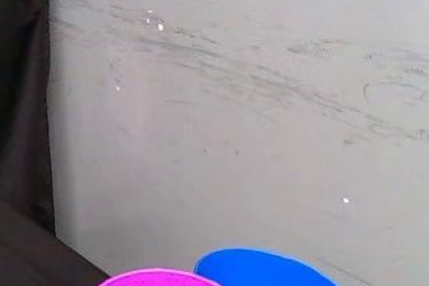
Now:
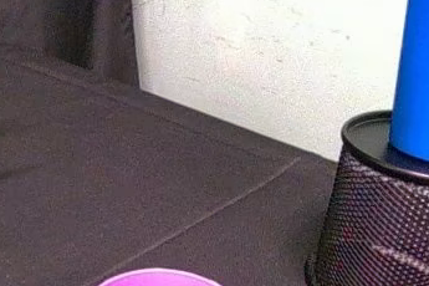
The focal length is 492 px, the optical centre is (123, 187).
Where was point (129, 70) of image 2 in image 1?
[35, 147]
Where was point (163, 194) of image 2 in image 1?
out of view
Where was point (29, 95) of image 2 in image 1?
out of view
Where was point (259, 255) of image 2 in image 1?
out of view
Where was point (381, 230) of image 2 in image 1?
out of view
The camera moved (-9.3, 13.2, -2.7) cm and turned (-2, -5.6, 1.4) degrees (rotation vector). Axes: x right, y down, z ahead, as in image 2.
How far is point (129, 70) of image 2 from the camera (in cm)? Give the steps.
In image 1: (35, 147)
Lens distortion: small
Without the rotation = (35, 147) rotated by (2, 5.6, -1.4) degrees = (83, 132)
Parallax in y = 132 - 70 = 62 px
Pixels from centre = 132 - 187 = -55 px
Depth = (focal length · move down - pixels from centre · move ahead) / parallax = (492 · 13.2 - (-55) · (-2.7)) / 62 = (6494.4 - 148.5) / 62 = 6345.9 / 62 = 102.4 cm
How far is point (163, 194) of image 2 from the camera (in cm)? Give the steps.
In image 1: out of view, so can't triangulate
Estimated depth ≈ 39.6 cm
